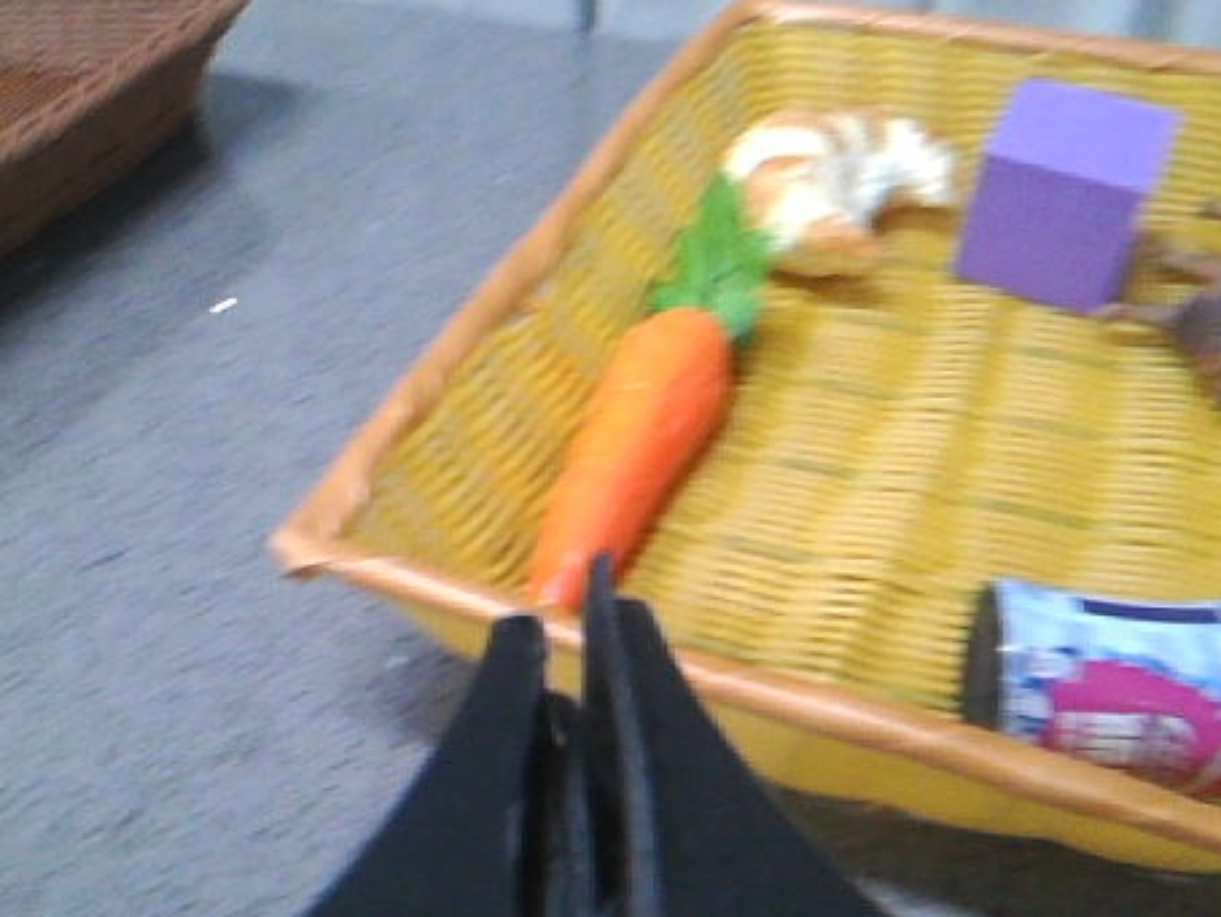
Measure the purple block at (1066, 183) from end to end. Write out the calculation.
Real size: about 8.4 cm
Opposite edges: (1030, 299), (1096, 92)
Apparent size = sqrt((1096 - 1030)^2 + (299 - 92)^2) = 217 px
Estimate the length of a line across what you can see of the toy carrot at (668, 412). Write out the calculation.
Real size: about 4.1 cm
Opposite edges: (603, 374), (712, 437)
Apparent size = sqrt((712 - 603)^2 + (437 - 374)^2) = 126 px
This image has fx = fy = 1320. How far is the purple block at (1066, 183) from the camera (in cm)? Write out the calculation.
Distance from the camera = focal length * real size / apparent size = 1320 * 8.4 / 217 = 51.1 cm
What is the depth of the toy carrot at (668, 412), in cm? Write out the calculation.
Distance from the camera = focal length * real size / apparent size = 1320 * 4.1 / 126 = 43.0 cm
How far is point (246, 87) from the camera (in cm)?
72.6
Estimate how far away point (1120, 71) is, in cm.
55.1
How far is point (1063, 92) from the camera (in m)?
0.52
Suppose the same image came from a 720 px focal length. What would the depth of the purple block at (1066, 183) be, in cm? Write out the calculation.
Distance from the camera = focal length * real size / apparent size = 720 * 8.4 / 217 = 27.9 cm
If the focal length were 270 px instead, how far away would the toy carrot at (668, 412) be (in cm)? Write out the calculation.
Distance from the camera = focal length * real size / apparent size = 270 * 4.1 / 126 = 8.8 cm
